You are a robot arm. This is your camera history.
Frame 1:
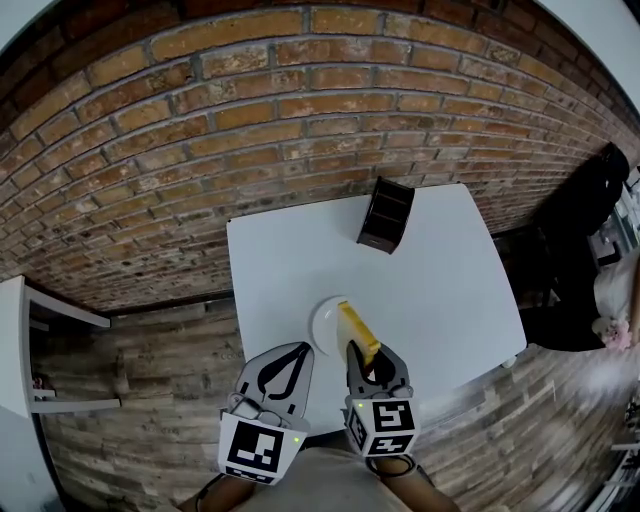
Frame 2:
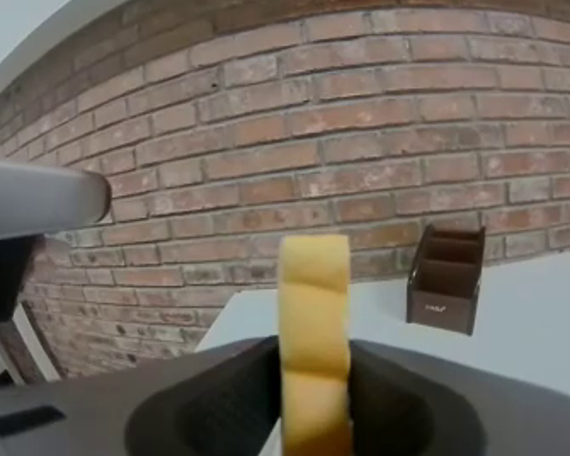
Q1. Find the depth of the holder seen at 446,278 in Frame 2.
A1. approx. 32.7 cm

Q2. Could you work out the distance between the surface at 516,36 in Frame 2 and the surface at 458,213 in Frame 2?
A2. approx. 38.9 cm

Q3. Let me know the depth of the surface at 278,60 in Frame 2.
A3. approx. 42.7 cm

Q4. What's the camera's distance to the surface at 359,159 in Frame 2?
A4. approx. 44.8 cm

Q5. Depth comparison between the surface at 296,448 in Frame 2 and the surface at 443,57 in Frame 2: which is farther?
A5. the surface at 443,57 in Frame 2

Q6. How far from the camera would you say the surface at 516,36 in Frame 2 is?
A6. approx. 30.7 cm

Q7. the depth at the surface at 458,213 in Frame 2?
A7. approx. 43.3 cm

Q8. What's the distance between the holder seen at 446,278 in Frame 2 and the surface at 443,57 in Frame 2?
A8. approx. 39.6 cm

